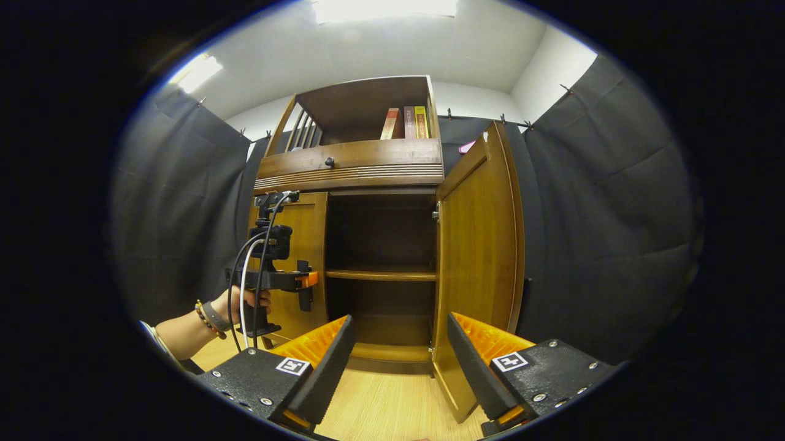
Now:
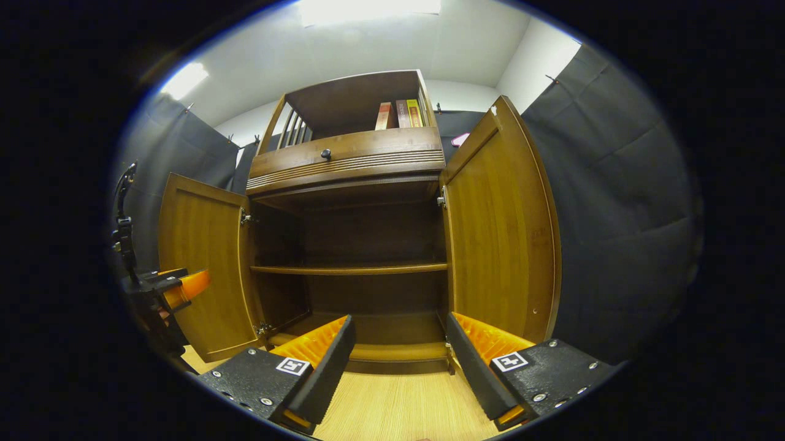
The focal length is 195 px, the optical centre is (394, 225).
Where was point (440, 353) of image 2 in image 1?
[424, 356]
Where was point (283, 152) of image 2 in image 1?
[290, 156]
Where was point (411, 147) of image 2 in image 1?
[412, 160]
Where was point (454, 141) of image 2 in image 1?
[461, 148]
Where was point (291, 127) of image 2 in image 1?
[301, 126]
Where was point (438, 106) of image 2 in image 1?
[448, 112]
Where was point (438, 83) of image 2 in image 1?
[451, 87]
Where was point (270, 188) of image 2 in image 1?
[277, 190]
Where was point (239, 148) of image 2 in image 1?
[251, 142]
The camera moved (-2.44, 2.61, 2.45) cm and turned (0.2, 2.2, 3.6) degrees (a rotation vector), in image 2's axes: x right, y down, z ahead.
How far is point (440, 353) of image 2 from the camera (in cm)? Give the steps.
In image 1: (424, 356)
Lens distortion: too large to triangulate
Estimated depth ≈ 38.3 cm
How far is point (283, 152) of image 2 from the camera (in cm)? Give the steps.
In image 1: (290, 156)
Lens distortion: too large to triangulate
Estimated depth ≈ 47.0 cm
